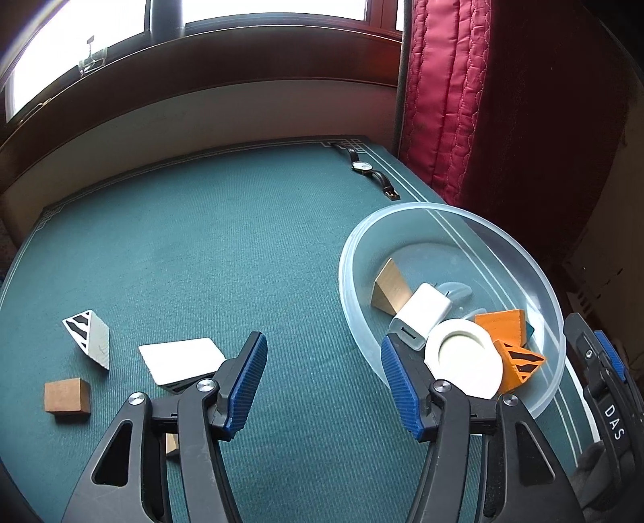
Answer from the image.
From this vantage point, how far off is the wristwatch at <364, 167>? 35.0 centimeters.
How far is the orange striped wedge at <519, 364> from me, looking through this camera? 13.0 centimeters.
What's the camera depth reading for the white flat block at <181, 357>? 13.1 centimeters.
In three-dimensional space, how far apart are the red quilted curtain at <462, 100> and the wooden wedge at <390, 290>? 28.9 centimeters.
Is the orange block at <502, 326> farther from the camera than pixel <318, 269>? Nope.
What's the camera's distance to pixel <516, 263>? 21.8 centimeters.
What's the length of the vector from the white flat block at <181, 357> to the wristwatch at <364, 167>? 34.2 centimeters.
